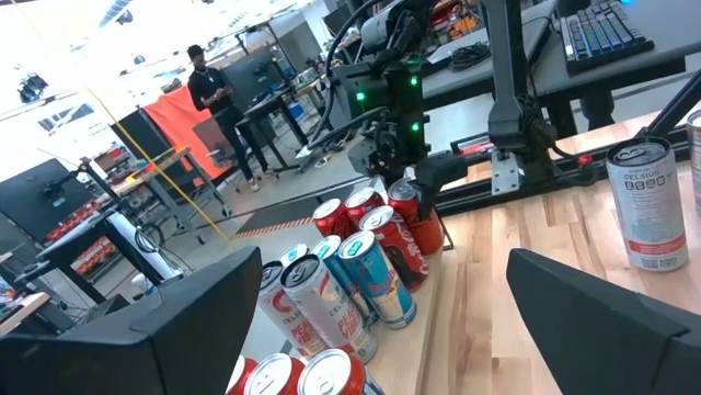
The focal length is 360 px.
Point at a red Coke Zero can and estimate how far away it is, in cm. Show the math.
Location: (383, 221)
Edges: (372, 211), (424, 279)
Span in pixels = sqrt((424 - 372)^2 + (279 - 211)^2) = 86 px
Physical span: about 12.5 cm
Depth = focal length * physical span / span in pixels = 360 * 12.5 / 86 = 52.3 cm
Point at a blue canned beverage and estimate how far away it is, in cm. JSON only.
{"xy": [366, 262], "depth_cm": 43.5}
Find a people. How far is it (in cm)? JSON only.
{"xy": [210, 92], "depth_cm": 407.9}
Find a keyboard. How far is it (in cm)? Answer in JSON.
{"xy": [602, 36], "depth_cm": 84.5}
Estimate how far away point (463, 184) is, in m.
0.753
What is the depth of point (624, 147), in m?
0.392
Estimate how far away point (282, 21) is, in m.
5.141
